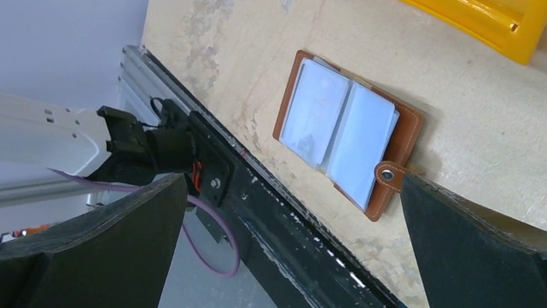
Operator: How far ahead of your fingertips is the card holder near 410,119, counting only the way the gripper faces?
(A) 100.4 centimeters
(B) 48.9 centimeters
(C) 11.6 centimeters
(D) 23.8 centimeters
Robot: C
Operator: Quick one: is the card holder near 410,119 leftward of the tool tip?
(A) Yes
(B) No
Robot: B
